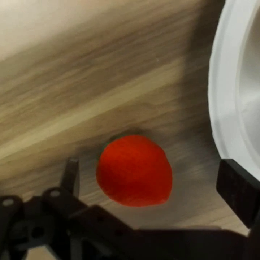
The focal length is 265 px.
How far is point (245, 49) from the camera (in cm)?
15.8
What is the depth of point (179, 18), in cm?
15.1
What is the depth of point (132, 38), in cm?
15.4
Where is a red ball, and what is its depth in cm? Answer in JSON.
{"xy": [134, 171], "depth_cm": 14.4}
